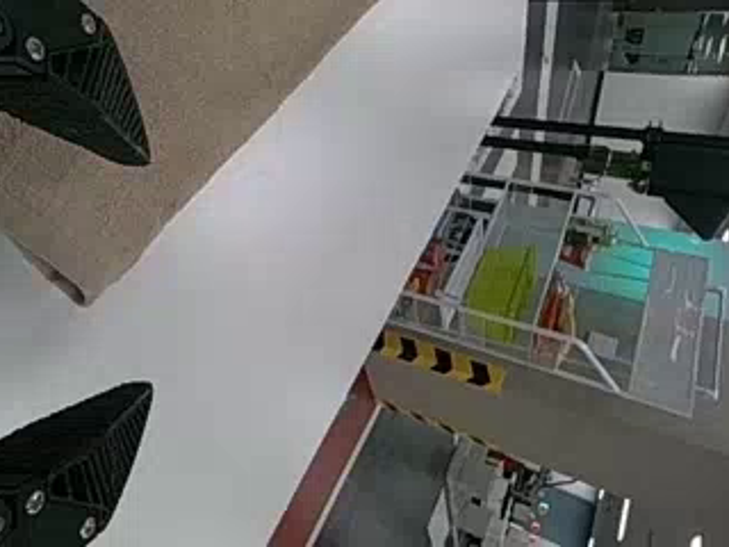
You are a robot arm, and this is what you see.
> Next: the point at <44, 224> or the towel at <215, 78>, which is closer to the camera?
The nearer one is the point at <44, 224>.
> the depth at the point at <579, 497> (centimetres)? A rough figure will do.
I'd say 608 cm.
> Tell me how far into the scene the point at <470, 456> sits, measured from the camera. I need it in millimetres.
Maybe 5524 mm.
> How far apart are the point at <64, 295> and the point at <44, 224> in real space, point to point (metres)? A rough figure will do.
Looks like 0.05 m.
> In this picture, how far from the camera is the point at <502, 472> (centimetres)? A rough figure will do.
The point at <502, 472> sits about 552 cm away.
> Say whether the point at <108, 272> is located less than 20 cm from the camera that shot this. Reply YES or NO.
NO
